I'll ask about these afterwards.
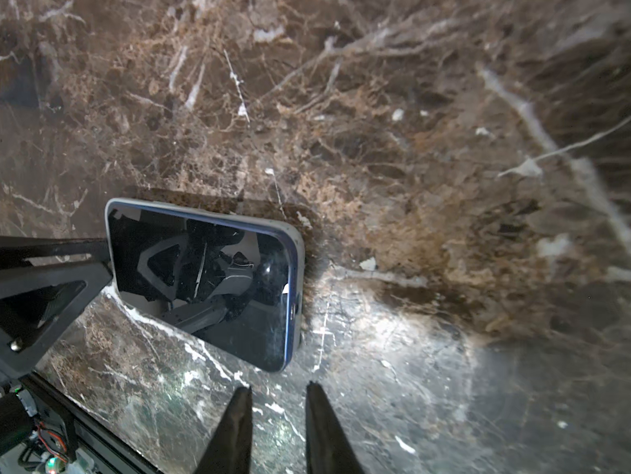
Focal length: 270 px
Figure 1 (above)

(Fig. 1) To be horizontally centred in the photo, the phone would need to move right.
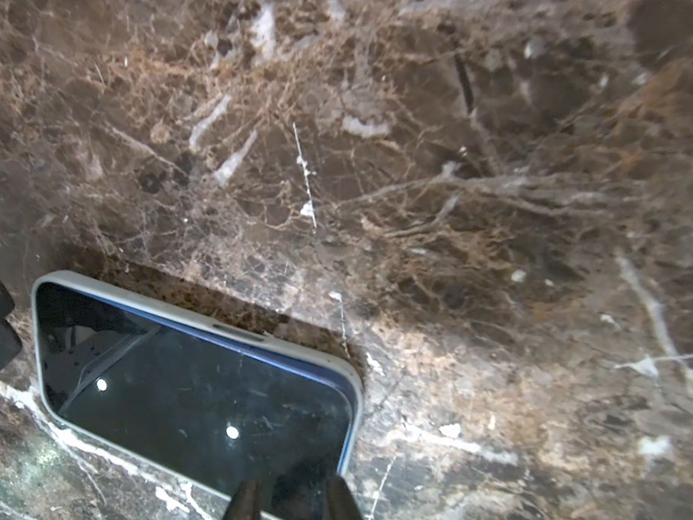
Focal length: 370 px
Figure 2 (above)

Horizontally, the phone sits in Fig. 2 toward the left.
